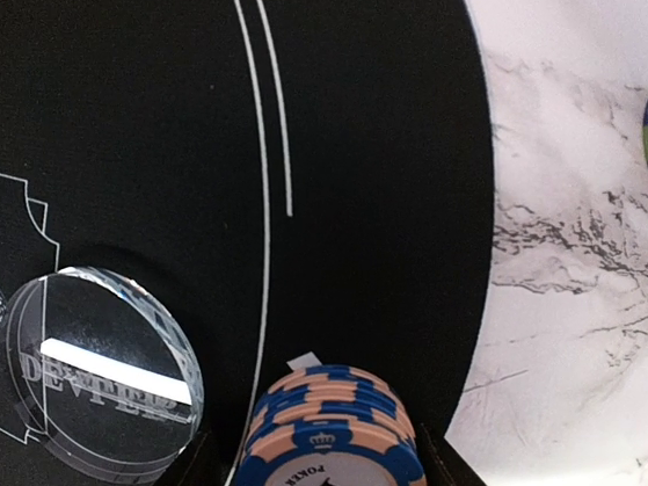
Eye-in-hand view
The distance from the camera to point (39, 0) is 7.6 cm.
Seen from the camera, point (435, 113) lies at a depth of 8.3 cm.
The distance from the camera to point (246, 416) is 9.2 cm.
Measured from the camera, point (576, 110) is 8.4 cm away.
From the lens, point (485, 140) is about 8.3 cm away.
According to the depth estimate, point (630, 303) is 9.1 cm from the camera.
